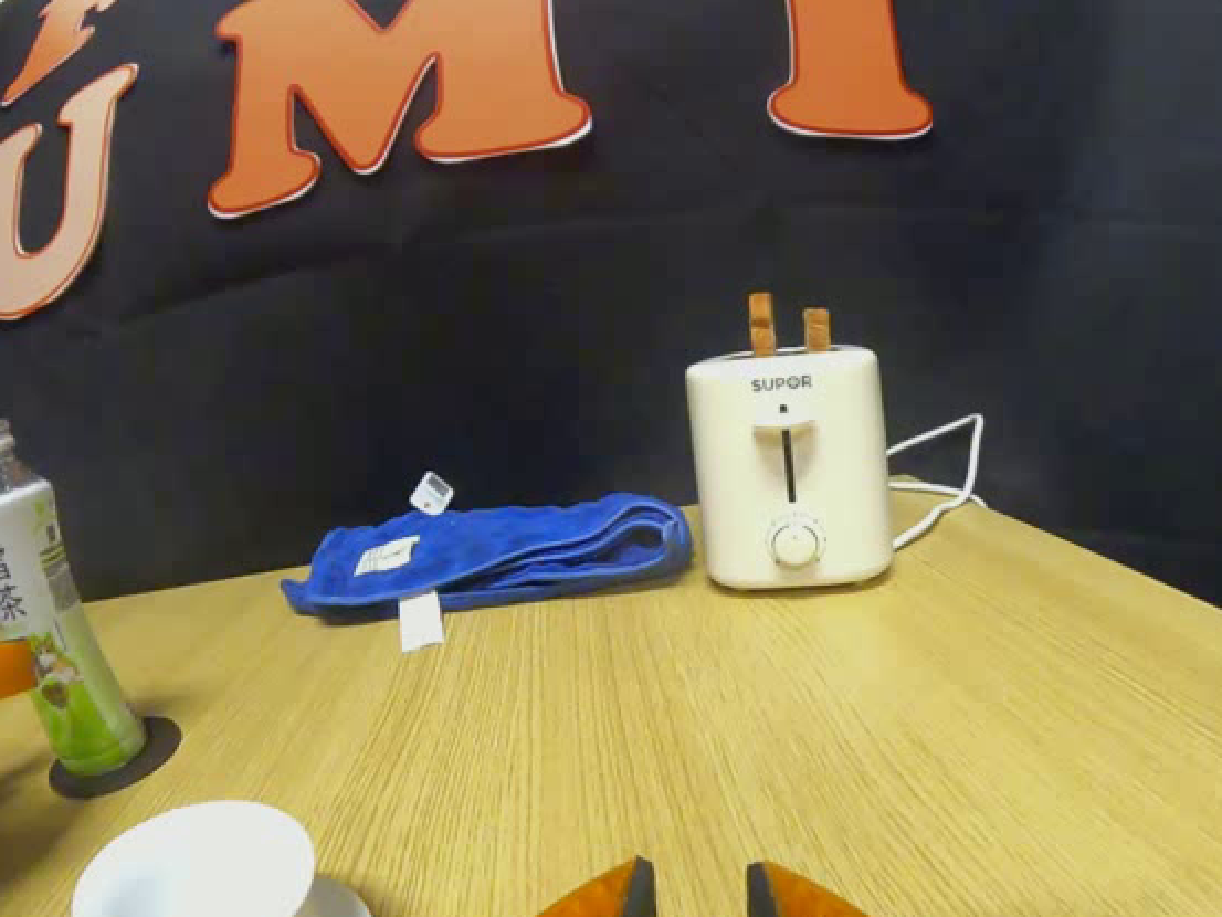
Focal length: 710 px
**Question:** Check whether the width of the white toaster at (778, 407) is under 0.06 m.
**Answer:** No.

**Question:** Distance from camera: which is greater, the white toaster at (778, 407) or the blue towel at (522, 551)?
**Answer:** blue towel

